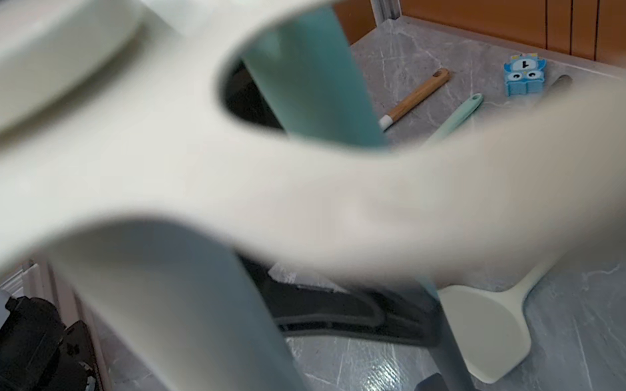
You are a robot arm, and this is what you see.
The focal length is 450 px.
Operator: What is the depth value of pixel x=543, y=69? No need to be exact.
Robot: Maybe 61 centimeters.
Operator: What is the depth value of pixel x=6, y=380? No need to be exact.
Robot: Maybe 43 centimeters.
Operator: What is the depth value of pixel x=571, y=14? No need to be exact.
Robot: Maybe 63 centimeters.
Operator: What is the depth value of pixel x=401, y=44? No need to be exact.
Robot: Maybe 81 centimeters.
Operator: What is the depth value of pixel x=567, y=60? No need to be exact.
Robot: Maybe 64 centimeters.
